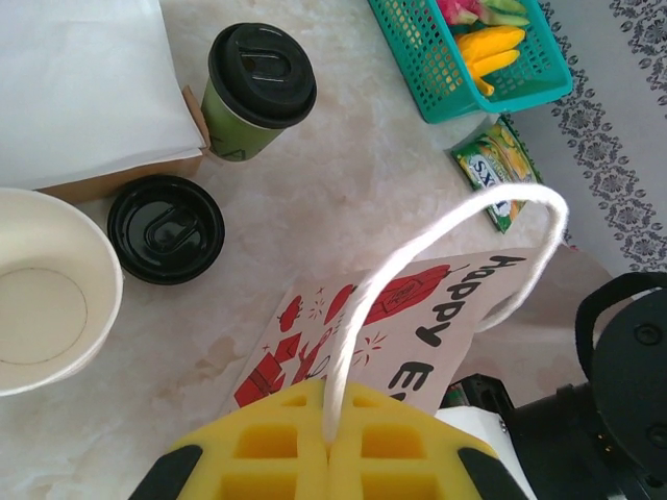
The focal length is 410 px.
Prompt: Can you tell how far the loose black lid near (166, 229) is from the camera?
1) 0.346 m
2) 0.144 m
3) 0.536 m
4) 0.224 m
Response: 1)

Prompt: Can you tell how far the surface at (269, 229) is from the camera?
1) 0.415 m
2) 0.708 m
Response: 1)

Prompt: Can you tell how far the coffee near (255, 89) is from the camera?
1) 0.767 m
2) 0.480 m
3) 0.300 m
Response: 3)

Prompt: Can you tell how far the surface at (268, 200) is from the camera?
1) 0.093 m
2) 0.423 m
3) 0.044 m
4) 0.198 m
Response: 2)

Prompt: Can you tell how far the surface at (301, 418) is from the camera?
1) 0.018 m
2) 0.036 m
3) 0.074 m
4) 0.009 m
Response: 3)

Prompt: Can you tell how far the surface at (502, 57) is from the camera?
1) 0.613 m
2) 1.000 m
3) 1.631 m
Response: 1)

